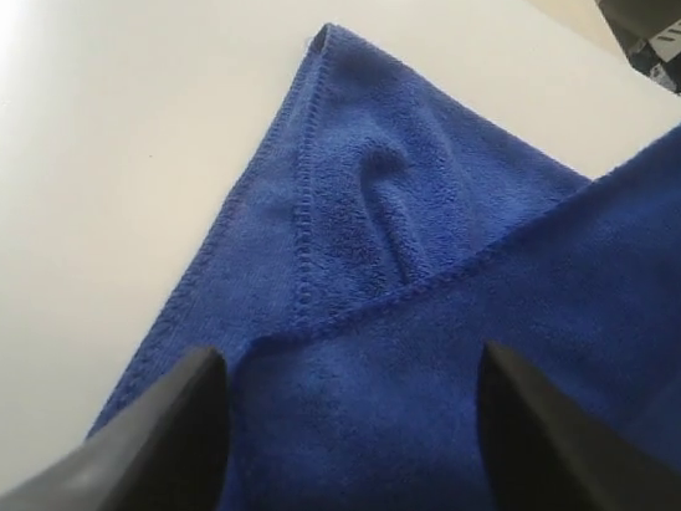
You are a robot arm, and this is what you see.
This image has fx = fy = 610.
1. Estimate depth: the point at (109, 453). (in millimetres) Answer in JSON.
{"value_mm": 81}
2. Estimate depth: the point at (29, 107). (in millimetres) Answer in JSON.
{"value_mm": 213}
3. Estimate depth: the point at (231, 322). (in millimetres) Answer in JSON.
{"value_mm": 179}
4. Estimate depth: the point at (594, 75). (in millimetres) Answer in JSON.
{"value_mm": 520}
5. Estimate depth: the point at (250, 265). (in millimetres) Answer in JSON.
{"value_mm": 196}
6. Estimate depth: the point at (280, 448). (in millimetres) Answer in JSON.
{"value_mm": 152}
